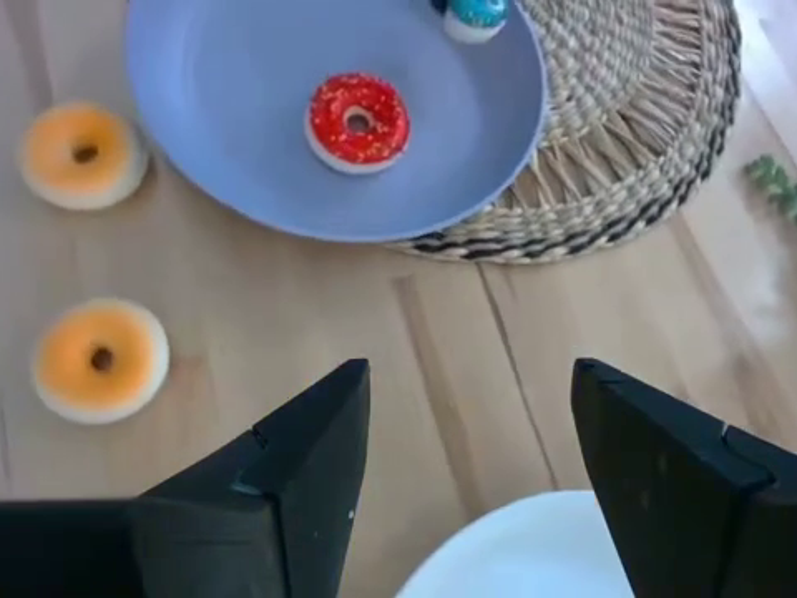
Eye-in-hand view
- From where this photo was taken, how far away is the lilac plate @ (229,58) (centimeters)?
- Roughly 26.7 centimeters from the viewpoint.
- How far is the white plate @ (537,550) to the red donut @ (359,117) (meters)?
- Somewhere around 0.212 meters.
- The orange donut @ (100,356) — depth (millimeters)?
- The depth is 213 millimeters.
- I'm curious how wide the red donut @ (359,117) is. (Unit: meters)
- It measures about 0.048 meters.
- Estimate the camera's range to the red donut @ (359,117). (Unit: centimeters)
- Somewhere near 25.5 centimeters.
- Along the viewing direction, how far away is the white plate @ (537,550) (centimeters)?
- Depth: 23.0 centimeters.
